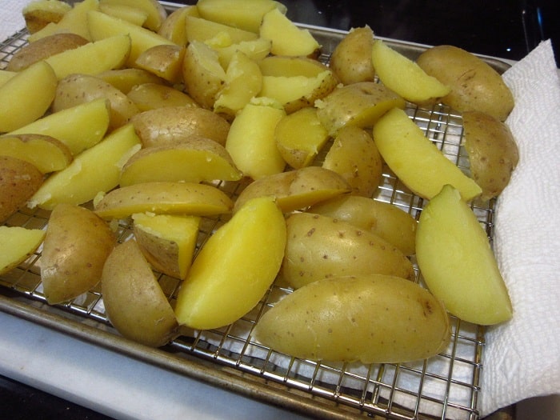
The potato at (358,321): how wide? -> Around 3.7 centimetres, I'd say.
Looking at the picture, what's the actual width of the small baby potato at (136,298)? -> About 2.7 centimetres.
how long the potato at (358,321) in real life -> Around 8.2 centimetres, longest side.
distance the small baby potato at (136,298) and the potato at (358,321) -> ~9.9 centimetres
